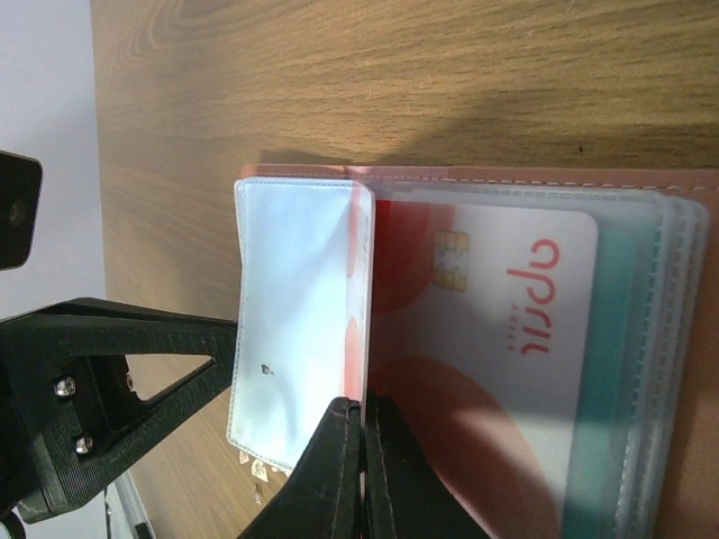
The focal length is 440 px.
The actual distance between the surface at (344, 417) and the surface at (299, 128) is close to 10.2 cm.
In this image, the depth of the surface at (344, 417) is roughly 8.2 cm.
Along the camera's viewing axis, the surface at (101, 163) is 45.7 cm out.
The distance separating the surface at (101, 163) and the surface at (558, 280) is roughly 50.3 cm.
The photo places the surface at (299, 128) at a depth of 14.8 cm.
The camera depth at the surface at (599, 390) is 7.4 cm.
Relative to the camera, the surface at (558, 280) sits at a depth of 7.6 cm.
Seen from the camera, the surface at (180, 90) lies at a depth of 24.0 cm.
